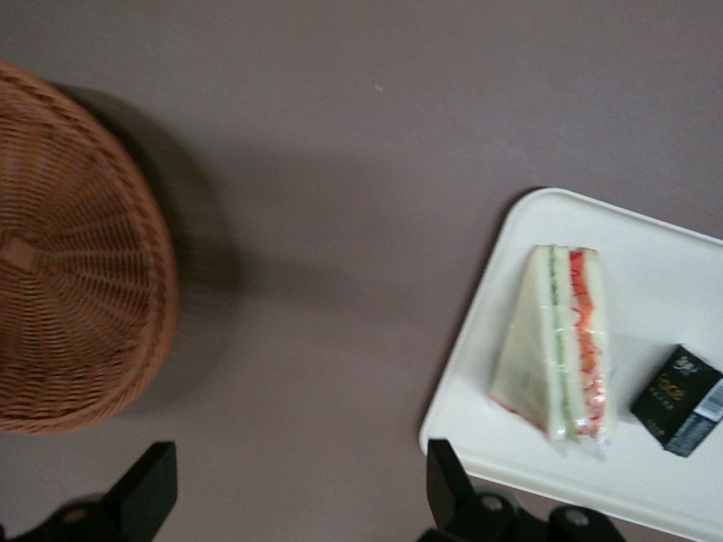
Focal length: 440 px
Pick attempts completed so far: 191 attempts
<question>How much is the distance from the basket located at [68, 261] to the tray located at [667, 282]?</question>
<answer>~49.6 cm</answer>
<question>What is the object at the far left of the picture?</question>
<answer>It is a round, reddish-brown wicker basket.</answer>
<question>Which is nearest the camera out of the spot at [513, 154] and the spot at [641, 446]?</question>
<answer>the spot at [513, 154]</answer>
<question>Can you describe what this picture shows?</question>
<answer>A wrapped sandwich and a small black box sit on a white tray, with a round woven basket to the left on a plain greyish surface and dark gripper parts along the bottom edge.</answer>
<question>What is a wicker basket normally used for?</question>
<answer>Holding or carrying things</answer>
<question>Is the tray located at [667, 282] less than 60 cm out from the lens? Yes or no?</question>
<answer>yes</answer>
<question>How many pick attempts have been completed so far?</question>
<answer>So far, 191 attempts have been completed.</answer>
